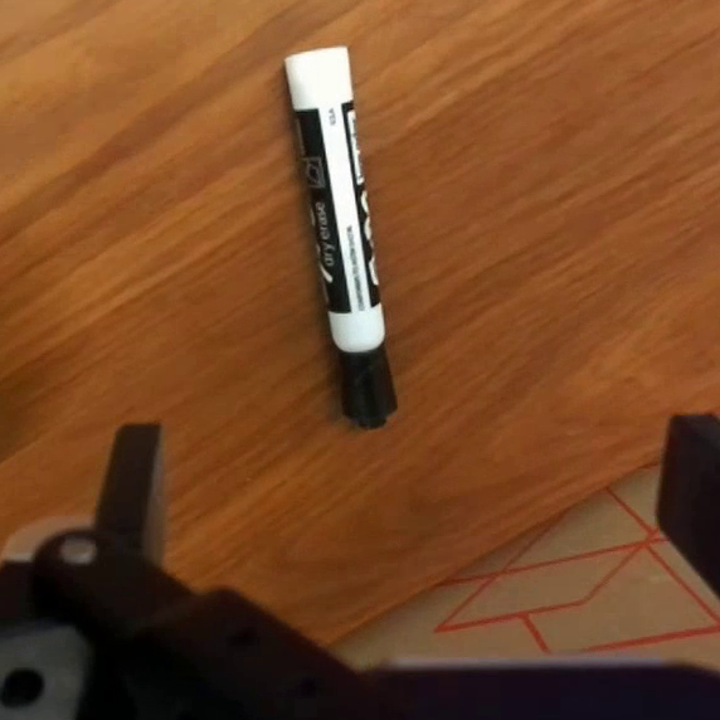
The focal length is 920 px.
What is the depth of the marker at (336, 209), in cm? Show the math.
True span ≈ 12.3 cm
Edge pixels: (315, 51), (367, 428)
Apparent span = √((367 - 315)² + (428 - 51)²) = 381 px
Distance = focal length × true span / apparent span = 920 × 12.3 / 381 = 29.7 cm
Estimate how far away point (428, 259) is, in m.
0.308
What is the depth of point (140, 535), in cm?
11.9
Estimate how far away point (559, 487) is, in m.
0.340
